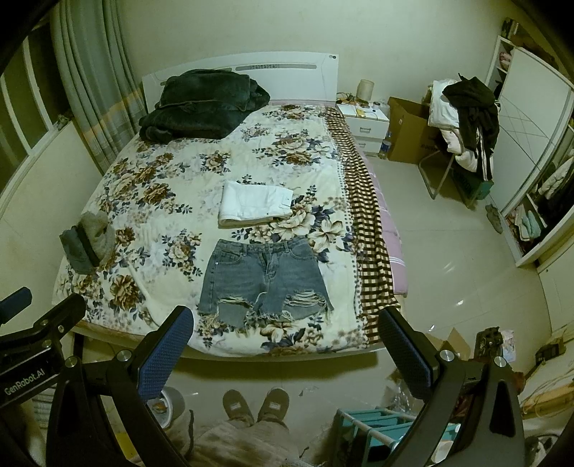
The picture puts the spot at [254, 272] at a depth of 0.90 m.
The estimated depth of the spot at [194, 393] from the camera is 1.02 m.
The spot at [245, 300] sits 0.85 m from the camera.
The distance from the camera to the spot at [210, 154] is 1.32 m.
